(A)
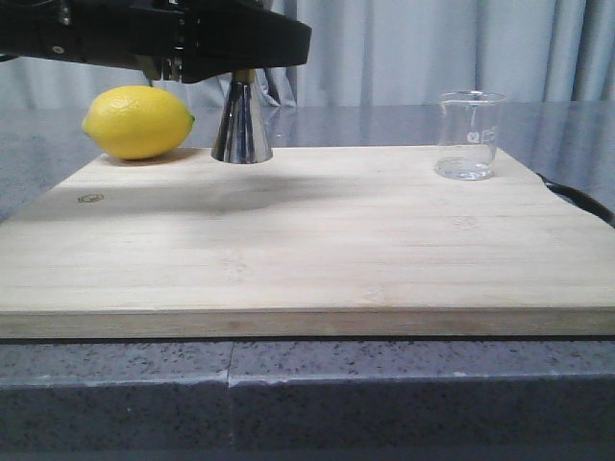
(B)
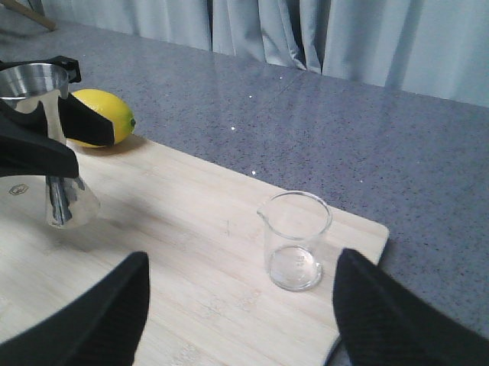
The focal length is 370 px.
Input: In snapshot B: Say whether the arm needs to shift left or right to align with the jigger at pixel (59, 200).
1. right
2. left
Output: 2. left
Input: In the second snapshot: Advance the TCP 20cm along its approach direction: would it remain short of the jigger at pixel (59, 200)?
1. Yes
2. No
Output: 2. No
